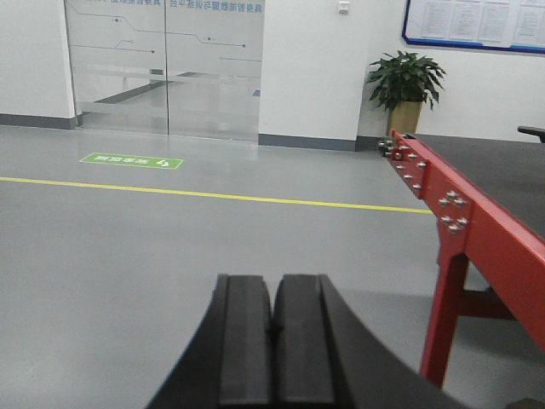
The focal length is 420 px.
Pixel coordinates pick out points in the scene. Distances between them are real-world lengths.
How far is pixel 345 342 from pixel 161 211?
7.991ft

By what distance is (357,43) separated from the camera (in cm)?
378.8

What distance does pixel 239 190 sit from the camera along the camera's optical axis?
2854 millimetres

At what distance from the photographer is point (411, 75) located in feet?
12.18

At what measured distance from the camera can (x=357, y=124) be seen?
4.01m

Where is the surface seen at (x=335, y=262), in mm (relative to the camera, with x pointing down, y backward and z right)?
(339, -2012, 309)

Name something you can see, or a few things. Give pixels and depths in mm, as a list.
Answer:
- wall notice board (477,21): 3853 mm
- potted plant (404,85): 3756 mm
- counter (477,230): 735 mm

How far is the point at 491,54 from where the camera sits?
12.744 ft

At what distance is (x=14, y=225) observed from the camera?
7.080 ft

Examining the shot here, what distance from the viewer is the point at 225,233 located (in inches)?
87.46

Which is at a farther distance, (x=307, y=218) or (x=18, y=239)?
(x=307, y=218)

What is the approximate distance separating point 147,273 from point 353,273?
910 millimetres

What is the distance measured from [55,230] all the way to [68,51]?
7.828 feet

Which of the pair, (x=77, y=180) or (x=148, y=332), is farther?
(x=77, y=180)

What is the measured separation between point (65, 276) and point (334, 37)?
3.00 m

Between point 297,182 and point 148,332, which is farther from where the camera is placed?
point 297,182

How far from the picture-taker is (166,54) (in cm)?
388.2

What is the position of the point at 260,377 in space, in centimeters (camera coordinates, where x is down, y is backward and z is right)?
(3.7, -8.5, -0.2)
